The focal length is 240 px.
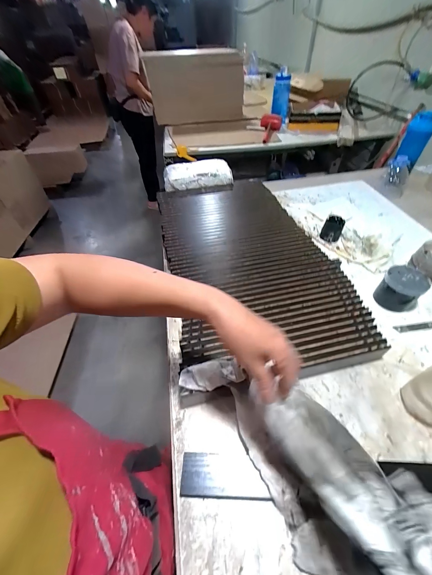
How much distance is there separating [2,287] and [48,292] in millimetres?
44

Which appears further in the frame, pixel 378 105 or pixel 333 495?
pixel 378 105

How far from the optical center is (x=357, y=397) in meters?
0.442

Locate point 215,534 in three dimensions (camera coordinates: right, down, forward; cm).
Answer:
(-0.1, 33.5, 32.7)

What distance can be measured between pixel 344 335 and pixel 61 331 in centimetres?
136.2

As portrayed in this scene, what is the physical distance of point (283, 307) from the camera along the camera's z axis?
517 mm

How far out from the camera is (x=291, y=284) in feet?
1.852

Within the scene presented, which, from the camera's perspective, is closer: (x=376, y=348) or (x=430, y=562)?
(x=430, y=562)

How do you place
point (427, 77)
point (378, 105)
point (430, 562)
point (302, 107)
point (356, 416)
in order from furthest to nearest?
point (302, 107)
point (378, 105)
point (427, 77)
point (356, 416)
point (430, 562)

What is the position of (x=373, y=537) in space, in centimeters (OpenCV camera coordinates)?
(14.9, 23.7, 22.8)

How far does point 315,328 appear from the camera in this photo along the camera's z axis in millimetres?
485

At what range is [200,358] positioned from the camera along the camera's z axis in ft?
1.436

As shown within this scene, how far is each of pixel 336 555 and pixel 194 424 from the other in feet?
0.792

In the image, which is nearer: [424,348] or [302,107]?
[424,348]

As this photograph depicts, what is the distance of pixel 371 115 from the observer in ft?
5.001

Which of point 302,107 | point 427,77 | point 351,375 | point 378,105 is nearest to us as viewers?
point 351,375

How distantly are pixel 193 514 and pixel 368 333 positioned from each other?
426 mm

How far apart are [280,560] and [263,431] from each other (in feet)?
0.467

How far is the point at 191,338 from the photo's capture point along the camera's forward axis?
475mm

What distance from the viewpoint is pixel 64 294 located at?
276 mm

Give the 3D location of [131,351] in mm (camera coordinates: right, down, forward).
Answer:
(-580, 442, 1656)

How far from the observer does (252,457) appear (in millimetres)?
363

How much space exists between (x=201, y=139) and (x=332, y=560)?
183.9 centimetres
